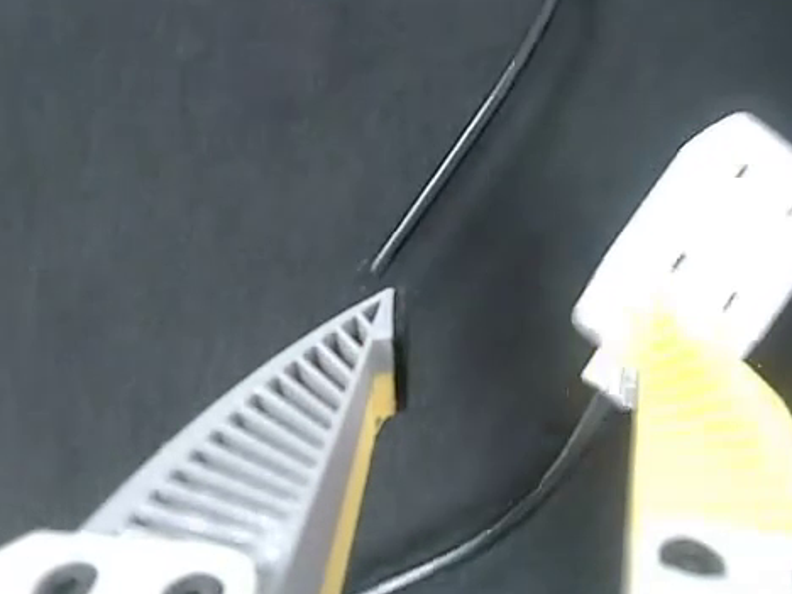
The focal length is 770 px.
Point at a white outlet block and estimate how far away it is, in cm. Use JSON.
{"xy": [740, 214], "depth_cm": 14.5}
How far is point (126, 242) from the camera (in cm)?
17.2
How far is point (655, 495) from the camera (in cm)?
8.4
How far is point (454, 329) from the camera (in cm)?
16.5
